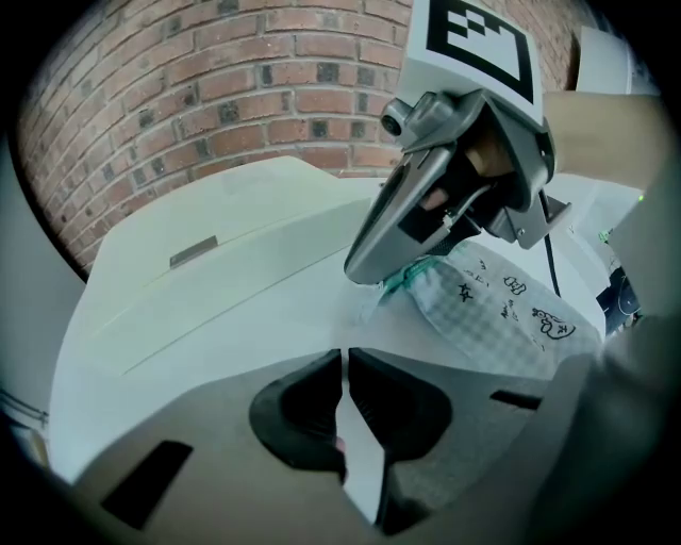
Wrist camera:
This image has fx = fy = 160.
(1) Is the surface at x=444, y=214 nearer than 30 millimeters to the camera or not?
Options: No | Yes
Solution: No
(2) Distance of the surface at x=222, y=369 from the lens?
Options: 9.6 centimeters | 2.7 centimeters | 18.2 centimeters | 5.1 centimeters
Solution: 9.6 centimeters
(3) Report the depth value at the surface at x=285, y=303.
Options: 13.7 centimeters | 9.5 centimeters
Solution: 13.7 centimeters
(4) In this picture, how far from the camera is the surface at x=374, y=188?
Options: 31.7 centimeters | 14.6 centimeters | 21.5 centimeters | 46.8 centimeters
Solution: 31.7 centimeters
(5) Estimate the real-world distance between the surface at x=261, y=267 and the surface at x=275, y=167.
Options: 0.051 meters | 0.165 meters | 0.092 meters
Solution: 0.165 meters
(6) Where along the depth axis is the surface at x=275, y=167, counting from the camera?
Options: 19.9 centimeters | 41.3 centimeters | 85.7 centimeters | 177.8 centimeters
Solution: 19.9 centimeters
